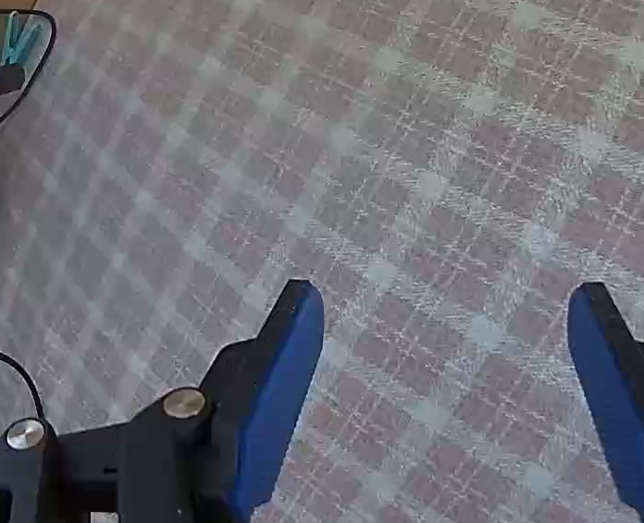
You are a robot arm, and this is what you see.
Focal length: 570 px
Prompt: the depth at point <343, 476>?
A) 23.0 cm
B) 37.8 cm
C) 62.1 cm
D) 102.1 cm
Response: A

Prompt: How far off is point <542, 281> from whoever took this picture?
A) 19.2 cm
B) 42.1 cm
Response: A

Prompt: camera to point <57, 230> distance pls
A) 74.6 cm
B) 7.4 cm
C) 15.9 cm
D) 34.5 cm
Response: D

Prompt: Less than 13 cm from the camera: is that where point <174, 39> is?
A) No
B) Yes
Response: A

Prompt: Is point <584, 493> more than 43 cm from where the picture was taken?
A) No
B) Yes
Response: A

